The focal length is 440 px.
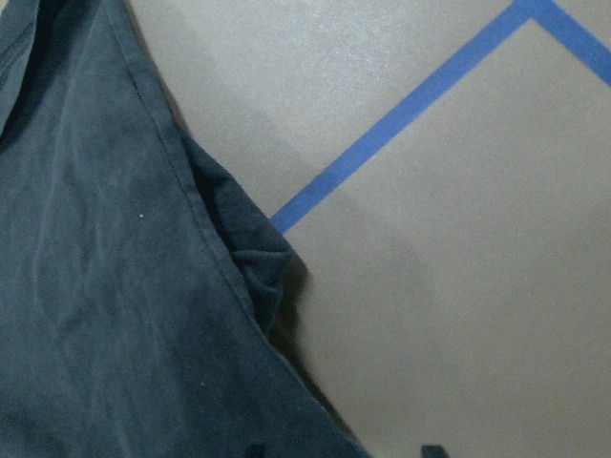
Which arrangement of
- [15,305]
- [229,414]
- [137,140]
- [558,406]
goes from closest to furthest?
[558,406] → [229,414] → [137,140] → [15,305]

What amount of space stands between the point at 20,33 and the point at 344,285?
24.4 centimetres

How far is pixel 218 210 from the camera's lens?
0.20 metres

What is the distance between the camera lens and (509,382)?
6.64 inches

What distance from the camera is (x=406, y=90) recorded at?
0.630 ft

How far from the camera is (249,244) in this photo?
0.618 feet

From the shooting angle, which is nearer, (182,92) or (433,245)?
(433,245)

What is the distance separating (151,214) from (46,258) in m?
0.08

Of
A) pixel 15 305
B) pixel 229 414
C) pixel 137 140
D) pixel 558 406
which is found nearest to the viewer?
pixel 558 406

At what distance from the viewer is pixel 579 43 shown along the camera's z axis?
0.568 ft

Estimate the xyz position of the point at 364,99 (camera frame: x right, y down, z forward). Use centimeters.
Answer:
(2.6, -5.7, 19.7)

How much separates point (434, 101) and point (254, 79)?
0.09 meters

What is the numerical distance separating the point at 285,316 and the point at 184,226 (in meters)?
0.06

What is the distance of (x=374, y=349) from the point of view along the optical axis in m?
0.18

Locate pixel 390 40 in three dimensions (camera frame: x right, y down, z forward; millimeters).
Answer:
(38, -83, 197)

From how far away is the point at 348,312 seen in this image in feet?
0.62

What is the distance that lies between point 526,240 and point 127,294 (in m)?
0.17

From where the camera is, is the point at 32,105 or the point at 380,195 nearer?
the point at 380,195

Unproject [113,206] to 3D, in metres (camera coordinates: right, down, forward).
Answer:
(-0.090, -0.010, 0.207)

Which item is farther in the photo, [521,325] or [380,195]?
[380,195]

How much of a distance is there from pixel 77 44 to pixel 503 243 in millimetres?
238

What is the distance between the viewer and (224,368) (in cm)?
18.5

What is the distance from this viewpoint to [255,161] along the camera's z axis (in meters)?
0.21
